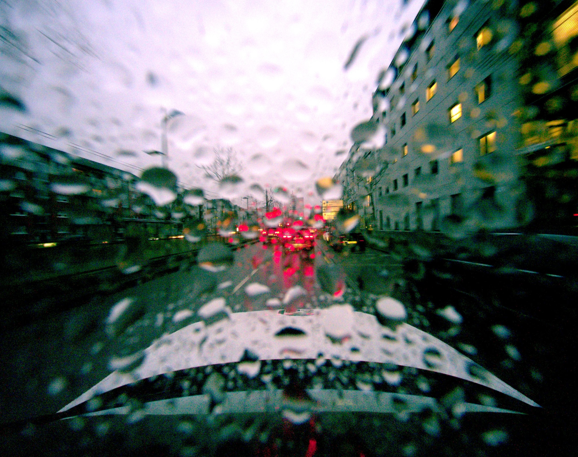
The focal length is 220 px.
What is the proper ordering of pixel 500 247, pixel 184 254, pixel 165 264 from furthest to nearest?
pixel 184 254 > pixel 165 264 > pixel 500 247

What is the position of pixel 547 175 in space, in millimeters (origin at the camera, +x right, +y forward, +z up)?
(15236, 12973, 3068)

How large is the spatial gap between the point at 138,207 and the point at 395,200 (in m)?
58.3

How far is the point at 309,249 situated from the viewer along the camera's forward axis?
11.4 metres

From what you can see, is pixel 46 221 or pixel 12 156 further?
pixel 46 221

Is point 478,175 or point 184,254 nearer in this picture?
point 184,254

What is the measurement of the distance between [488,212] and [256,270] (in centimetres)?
1643

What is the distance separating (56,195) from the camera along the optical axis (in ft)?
119

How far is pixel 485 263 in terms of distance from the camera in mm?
2739

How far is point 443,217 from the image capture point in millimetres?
18531

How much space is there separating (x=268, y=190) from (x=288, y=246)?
32.0 metres

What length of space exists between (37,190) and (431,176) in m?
54.3

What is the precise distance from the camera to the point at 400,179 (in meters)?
26.3

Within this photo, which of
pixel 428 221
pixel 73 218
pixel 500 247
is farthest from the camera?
pixel 73 218

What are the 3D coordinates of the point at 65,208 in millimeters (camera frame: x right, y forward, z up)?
(-39309, 37293, 3162)

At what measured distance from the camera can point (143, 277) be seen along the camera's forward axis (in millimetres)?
6511

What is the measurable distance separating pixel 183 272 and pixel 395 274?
7.02 m

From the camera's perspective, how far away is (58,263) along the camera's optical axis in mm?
4930

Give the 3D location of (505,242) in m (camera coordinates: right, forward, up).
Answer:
(2.47, 2.52, -0.17)

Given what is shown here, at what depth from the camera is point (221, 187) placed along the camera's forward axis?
657 inches

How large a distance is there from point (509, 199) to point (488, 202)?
224 cm

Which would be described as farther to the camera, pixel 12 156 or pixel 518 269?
pixel 12 156

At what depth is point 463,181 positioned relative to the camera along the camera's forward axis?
1615 centimetres
